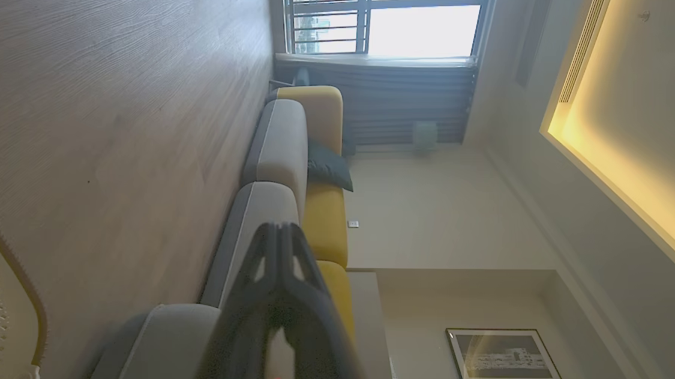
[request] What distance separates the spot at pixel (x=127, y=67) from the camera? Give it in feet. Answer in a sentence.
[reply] The distance between the lens and the spot at pixel (x=127, y=67) is 2.8 feet.
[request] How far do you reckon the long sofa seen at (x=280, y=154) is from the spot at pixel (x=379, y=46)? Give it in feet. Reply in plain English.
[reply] Straight-line distance, the long sofa seen at (x=280, y=154) to the spot at pixel (x=379, y=46): 8.5 feet.
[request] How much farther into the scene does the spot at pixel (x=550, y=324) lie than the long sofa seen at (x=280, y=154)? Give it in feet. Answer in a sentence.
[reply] Depth-wise, the spot at pixel (x=550, y=324) exceeds the long sofa seen at (x=280, y=154) by 1.3 feet.
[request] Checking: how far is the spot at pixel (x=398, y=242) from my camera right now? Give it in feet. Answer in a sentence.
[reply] The estimated depth of the spot at pixel (x=398, y=242) from the camera is 9.6 feet.
